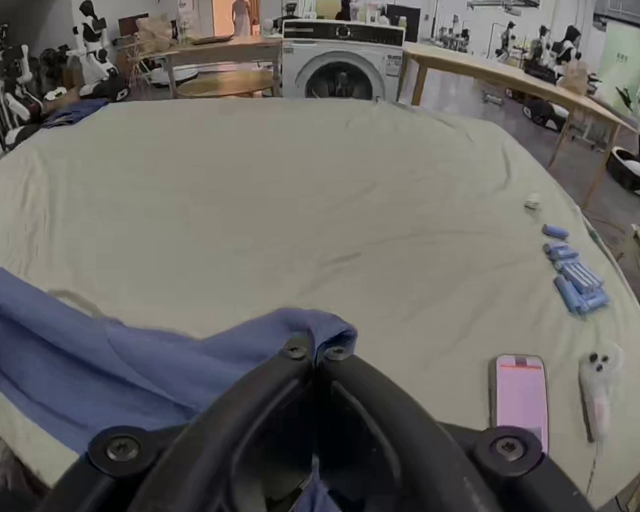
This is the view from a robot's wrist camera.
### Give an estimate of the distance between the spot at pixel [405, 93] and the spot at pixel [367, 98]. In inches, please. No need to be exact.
Approximately 8 inches

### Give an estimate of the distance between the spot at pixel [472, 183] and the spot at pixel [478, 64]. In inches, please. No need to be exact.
Approximately 42 inches

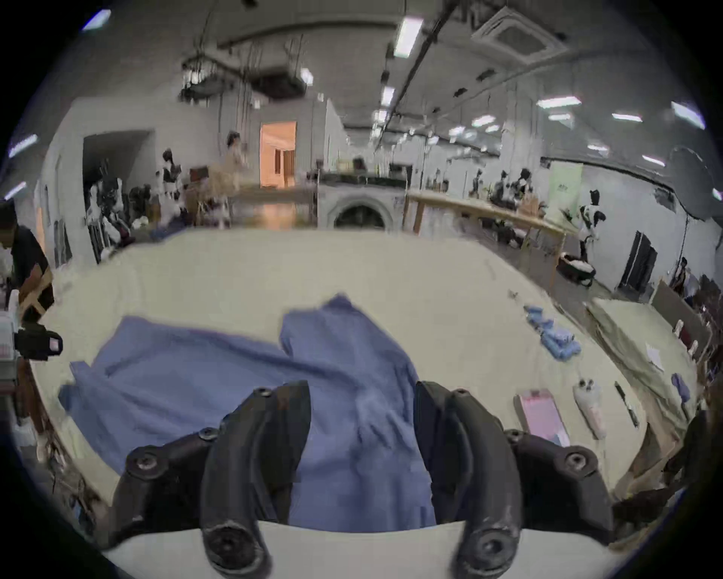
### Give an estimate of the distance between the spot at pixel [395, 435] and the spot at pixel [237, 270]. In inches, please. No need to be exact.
Approximately 23 inches

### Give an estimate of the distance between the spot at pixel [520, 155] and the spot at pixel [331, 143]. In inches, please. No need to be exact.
Approximately 226 inches

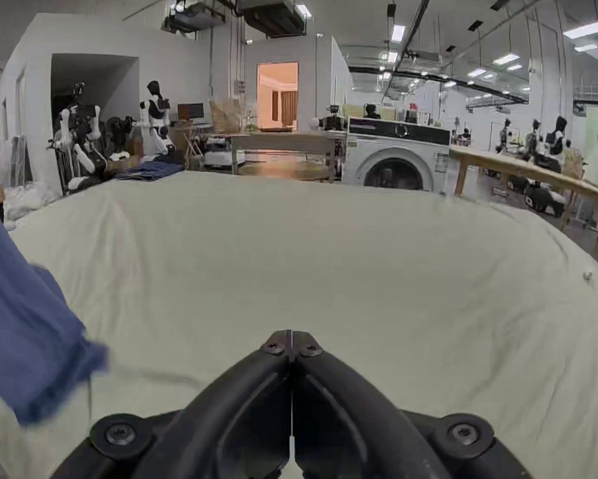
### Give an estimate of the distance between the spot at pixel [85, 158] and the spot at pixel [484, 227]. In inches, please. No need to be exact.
Approximately 135 inches

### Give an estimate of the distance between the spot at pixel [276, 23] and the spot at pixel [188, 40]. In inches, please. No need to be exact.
Approximately 86 inches

